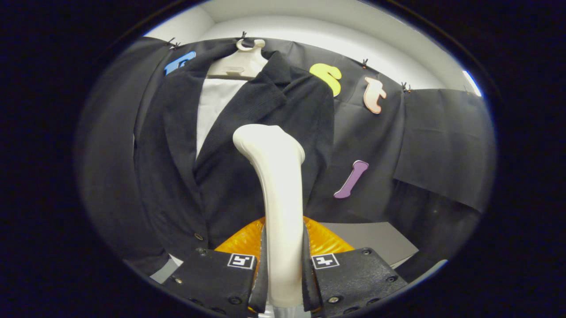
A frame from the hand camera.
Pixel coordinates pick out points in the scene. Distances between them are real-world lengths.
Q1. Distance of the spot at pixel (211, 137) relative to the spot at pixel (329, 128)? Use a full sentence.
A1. The distance of the spot at pixel (329, 128) from the spot at pixel (211, 137) is about 0.212 m.

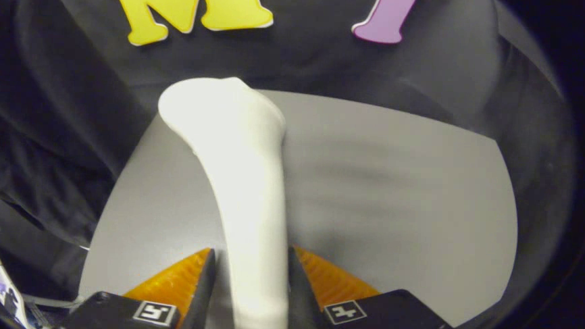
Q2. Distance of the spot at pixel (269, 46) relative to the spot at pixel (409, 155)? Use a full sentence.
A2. The distance of the spot at pixel (409, 155) from the spot at pixel (269, 46) is about 0.434 m.

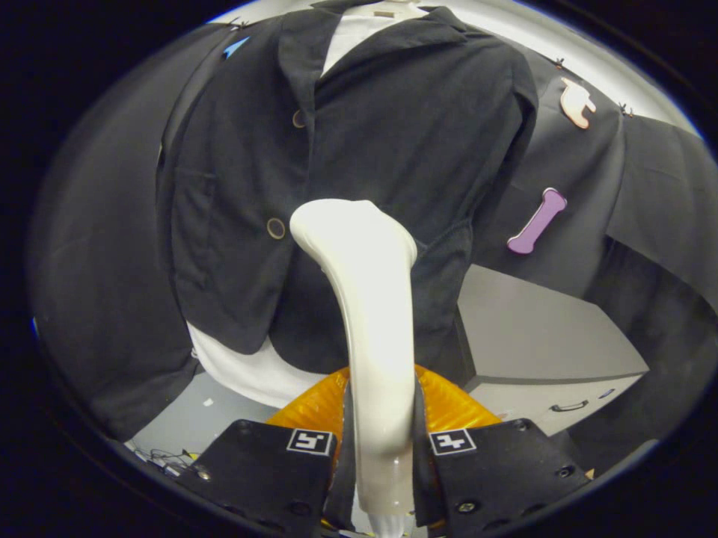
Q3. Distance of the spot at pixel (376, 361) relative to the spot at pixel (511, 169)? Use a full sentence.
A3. The distance of the spot at pixel (511, 169) from the spot at pixel (376, 361) is about 0.258 m.

